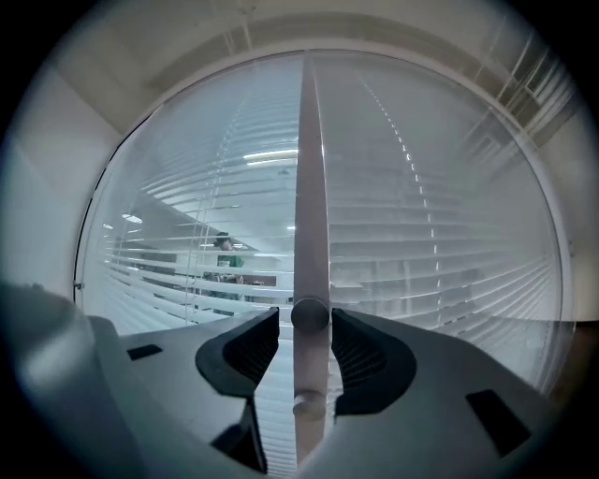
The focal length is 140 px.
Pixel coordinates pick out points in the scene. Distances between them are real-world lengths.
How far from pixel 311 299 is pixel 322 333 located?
0.115 ft

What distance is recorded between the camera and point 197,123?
262 millimetres

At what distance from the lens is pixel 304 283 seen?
0.405ft

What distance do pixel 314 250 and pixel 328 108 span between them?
0.26 m

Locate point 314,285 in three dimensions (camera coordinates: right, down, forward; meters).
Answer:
(0.012, 0.042, 0.121)

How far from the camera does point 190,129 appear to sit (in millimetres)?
259

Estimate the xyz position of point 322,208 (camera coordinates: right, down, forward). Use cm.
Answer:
(2.2, -3.0, 14.0)

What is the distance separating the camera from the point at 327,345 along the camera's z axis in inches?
4.08

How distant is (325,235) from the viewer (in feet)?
0.43

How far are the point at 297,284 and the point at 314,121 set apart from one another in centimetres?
23.5

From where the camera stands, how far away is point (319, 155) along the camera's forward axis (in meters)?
0.16

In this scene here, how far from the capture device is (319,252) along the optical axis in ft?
0.42

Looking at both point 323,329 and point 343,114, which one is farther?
point 343,114

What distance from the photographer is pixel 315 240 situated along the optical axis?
0.433 ft

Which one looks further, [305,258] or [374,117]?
[374,117]
